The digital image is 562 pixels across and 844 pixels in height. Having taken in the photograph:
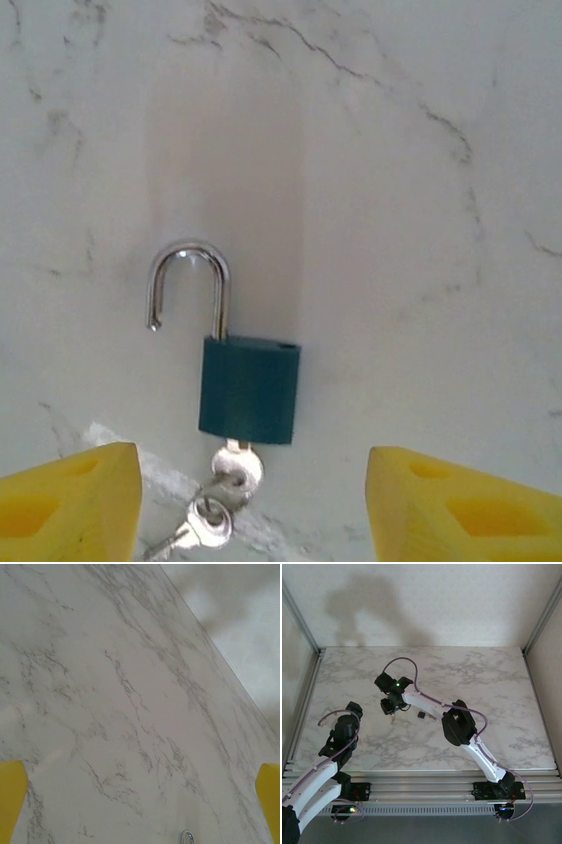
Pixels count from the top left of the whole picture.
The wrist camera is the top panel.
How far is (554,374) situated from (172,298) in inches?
3.93

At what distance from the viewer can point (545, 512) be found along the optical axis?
0.221 feet

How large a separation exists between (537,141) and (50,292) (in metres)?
0.131

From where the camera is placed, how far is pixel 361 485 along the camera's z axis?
5.23 inches

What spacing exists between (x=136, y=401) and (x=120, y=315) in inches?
0.96

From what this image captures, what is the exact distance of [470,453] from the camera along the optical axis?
0.131 meters

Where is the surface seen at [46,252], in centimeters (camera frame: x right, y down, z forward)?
(-6.4, -0.8, 12.9)

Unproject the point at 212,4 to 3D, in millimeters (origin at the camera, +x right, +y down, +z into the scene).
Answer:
(-17, -69, 121)

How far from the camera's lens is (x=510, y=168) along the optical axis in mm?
122

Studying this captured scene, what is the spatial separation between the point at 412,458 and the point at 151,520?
3.43 inches

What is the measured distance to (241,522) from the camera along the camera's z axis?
5.33 inches

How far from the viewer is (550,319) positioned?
0.414ft

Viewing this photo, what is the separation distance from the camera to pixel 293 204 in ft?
0.411

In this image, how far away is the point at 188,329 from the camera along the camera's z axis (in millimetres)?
130

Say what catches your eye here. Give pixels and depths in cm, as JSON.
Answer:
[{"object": "key", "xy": [235, 466], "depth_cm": 13.3}]
